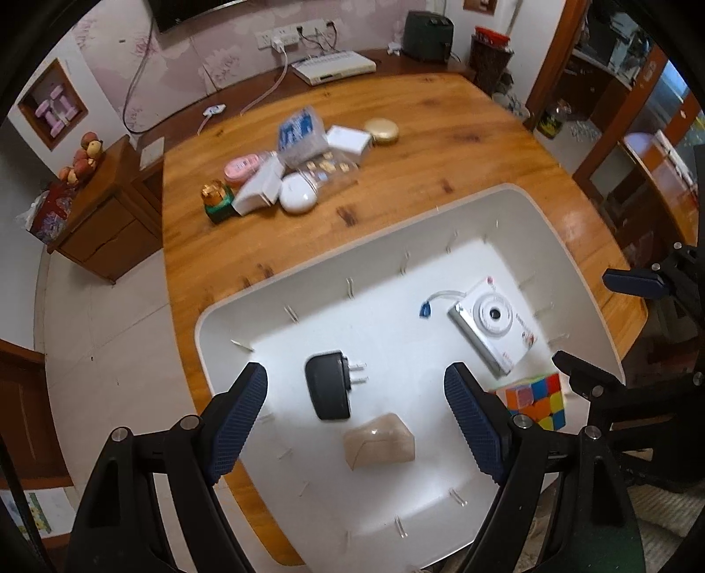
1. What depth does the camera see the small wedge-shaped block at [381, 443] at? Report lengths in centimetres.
20.0 centimetres
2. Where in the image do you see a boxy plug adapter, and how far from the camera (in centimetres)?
[328, 392], 21.4 centimetres
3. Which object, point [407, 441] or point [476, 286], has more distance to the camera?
point [476, 286]
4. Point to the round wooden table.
[441, 132]
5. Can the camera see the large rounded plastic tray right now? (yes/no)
yes
